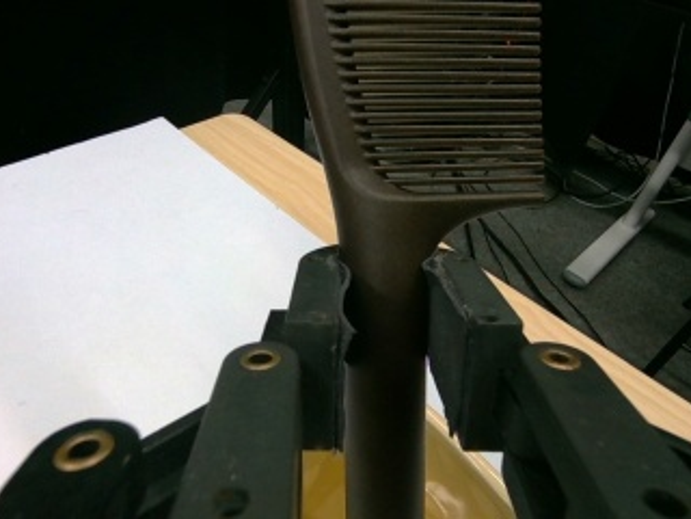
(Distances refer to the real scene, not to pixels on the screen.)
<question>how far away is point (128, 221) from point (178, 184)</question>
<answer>approximately 6.1 centimetres</answer>
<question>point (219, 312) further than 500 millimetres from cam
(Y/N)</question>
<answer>N</answer>
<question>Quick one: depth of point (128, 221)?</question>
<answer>approximately 38.7 centimetres</answer>
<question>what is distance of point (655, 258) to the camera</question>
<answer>approximately 137.6 centimetres</answer>
